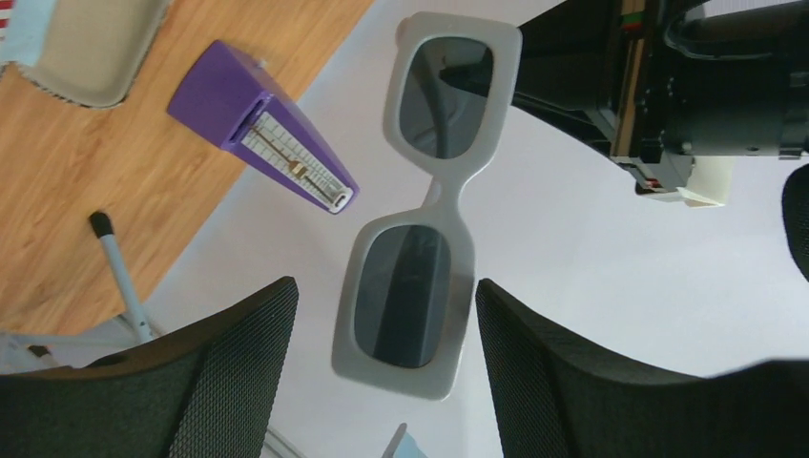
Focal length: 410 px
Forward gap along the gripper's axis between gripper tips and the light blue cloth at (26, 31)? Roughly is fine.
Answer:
16 cm
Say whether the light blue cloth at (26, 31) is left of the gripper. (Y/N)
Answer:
Y
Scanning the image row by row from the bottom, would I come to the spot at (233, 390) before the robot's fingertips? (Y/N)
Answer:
Y
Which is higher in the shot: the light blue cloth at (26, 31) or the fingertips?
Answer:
the light blue cloth at (26, 31)
